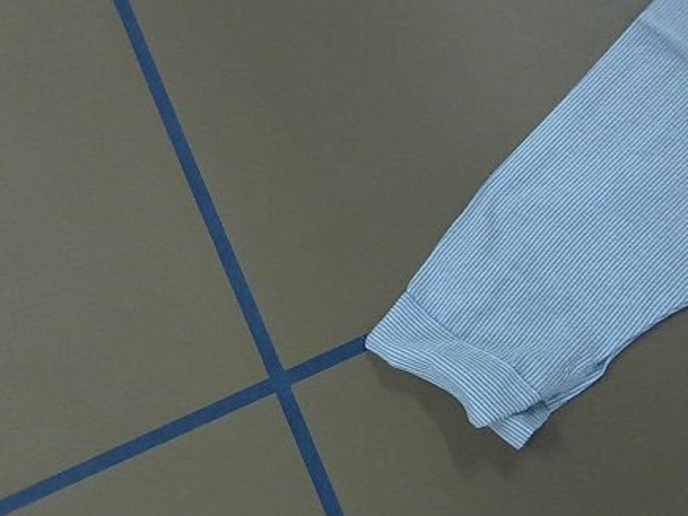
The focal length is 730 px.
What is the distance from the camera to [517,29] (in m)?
0.492

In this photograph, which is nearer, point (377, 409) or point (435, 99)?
point (377, 409)

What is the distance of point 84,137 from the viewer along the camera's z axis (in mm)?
508

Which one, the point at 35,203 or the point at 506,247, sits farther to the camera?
the point at 35,203

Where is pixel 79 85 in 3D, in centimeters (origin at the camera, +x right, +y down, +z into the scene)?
(-18.2, -11.8, 51.7)

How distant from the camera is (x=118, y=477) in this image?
1.486 feet

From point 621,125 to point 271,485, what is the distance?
31.7 centimetres

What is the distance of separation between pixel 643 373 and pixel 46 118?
42.6 cm

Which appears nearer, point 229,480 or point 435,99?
point 229,480

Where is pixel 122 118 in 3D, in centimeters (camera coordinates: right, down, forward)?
(-15.0, -9.4, 50.8)

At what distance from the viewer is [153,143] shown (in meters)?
0.501

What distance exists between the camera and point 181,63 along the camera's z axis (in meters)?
0.513

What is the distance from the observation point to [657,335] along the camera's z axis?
43.7 centimetres

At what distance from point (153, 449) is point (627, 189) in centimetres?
33.7

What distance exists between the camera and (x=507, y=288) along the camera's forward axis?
0.448m

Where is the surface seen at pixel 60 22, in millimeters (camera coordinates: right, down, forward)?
(-199, -165, 530)

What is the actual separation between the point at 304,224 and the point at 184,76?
0.135 meters

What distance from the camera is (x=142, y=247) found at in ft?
1.592

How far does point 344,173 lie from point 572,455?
22.6 centimetres

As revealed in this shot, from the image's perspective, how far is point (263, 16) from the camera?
20.25 inches

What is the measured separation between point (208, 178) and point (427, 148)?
0.478ft
